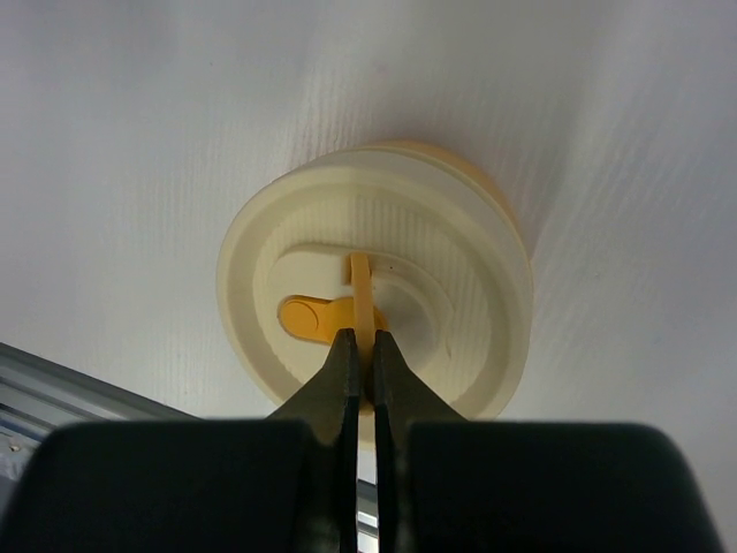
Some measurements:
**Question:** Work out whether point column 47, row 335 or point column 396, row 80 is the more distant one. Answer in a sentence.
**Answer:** Point column 47, row 335 lies farther out.

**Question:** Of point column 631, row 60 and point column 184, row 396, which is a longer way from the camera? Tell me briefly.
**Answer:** Farther: point column 184, row 396

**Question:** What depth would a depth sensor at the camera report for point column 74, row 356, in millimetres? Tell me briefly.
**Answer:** Depth: 309 mm.

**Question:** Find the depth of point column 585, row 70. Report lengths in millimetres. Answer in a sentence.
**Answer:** It's 168 mm away.

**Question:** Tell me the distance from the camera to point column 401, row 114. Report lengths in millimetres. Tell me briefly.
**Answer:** 191 mm, roughly.

